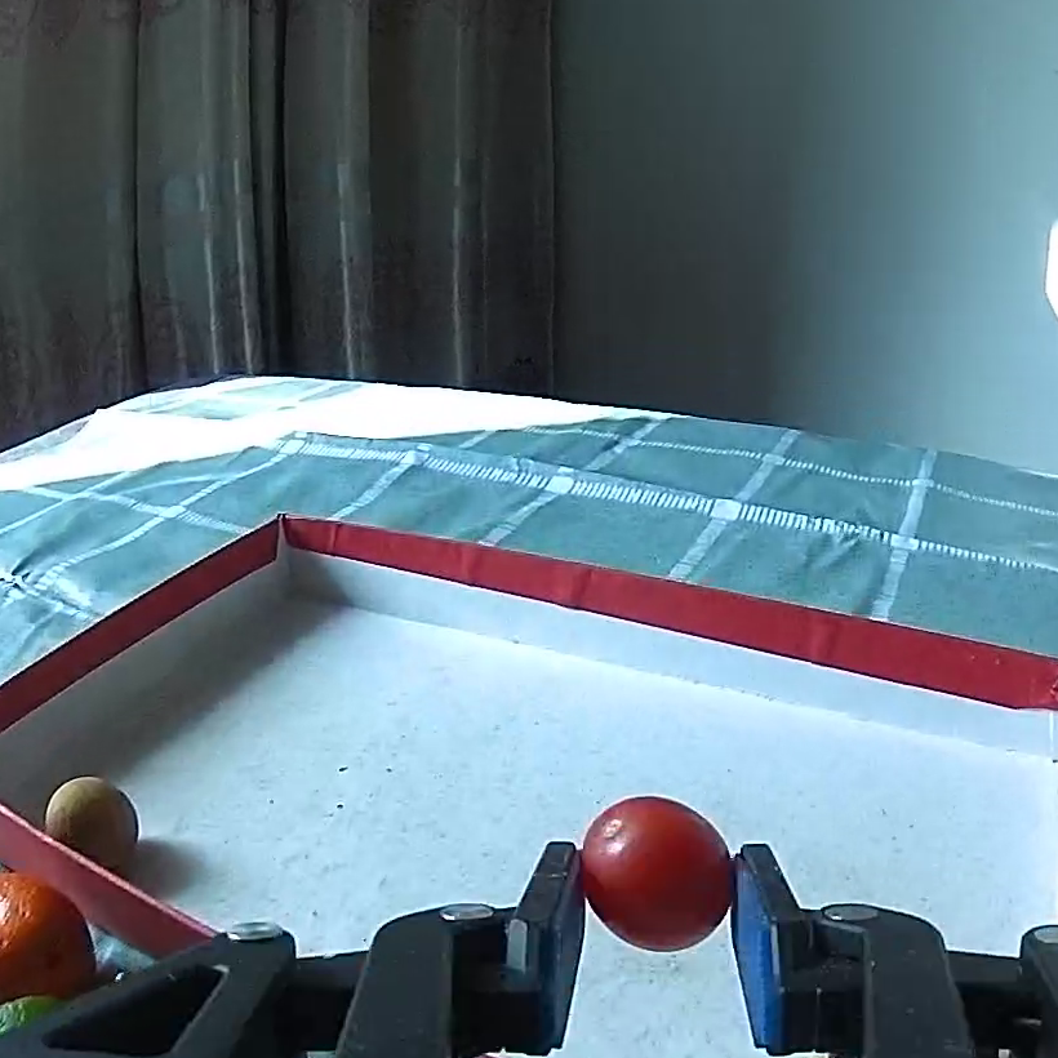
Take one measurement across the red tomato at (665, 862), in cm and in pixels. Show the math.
Physical size: about 2.0 cm
Edges: (605, 923), (706, 822)
Apparent size = sqrt((706 - 605)^2 + (923 - 822)^2) = 143 px
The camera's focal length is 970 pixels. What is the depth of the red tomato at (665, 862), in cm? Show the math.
Distance from the camera = focal length * physical size / apparent size = 970 * 2.0 / 143 = 13.6 cm
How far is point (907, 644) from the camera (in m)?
0.311
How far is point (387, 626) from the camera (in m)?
0.364
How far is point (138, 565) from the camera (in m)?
0.415
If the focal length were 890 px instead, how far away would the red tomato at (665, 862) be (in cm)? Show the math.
Distance from the camera = focal length * physical size / apparent size = 890 * 2.0 / 143 = 12.4 cm
